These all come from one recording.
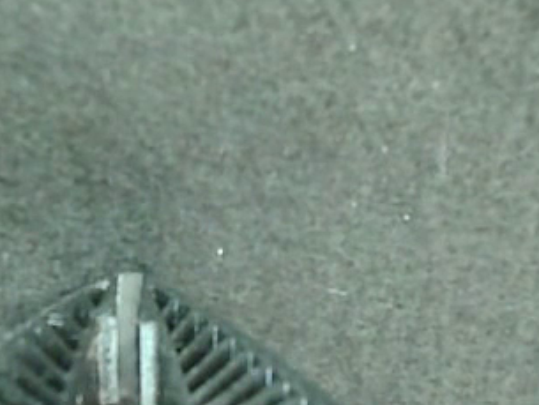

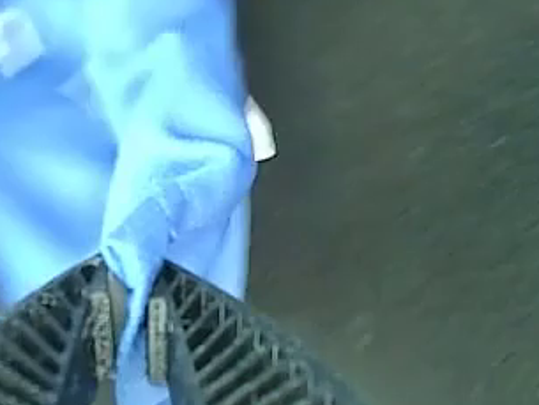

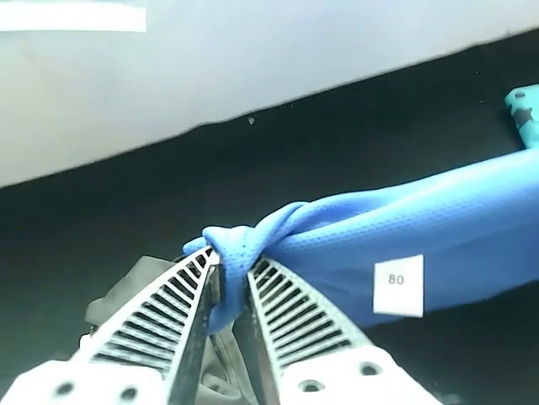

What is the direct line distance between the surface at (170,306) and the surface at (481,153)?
Around 55.4 cm.
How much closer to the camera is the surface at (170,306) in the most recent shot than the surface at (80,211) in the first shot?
4.2 cm.
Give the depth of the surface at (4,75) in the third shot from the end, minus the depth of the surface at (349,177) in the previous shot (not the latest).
-8.0 cm.
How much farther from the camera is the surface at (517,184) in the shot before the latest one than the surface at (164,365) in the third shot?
13.1 cm.
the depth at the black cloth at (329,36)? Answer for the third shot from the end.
Around 14.5 cm.
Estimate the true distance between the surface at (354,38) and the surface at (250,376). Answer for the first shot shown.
Around 7.0 cm.
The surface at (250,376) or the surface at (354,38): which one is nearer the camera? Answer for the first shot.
The surface at (250,376).
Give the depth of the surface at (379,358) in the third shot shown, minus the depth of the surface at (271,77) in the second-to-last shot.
-13.3 cm.
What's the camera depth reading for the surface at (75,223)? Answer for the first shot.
Around 14.2 cm.
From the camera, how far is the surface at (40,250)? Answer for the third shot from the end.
Around 14.2 cm.
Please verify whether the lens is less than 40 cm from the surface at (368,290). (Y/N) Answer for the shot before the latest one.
Y.
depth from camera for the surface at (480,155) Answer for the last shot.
Around 53.8 cm.
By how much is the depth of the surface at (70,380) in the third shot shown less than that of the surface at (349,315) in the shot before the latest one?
15.3 cm.
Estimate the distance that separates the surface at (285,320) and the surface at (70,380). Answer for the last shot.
Around 4.8 cm.
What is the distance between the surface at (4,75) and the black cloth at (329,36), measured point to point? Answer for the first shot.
Around 5.8 cm.
